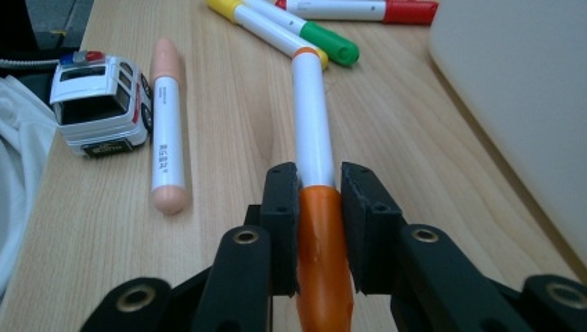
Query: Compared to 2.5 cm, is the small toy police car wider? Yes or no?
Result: Yes.
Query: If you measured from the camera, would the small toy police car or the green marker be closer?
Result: small toy police car
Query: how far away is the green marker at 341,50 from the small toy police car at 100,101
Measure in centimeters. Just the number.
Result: 14.7
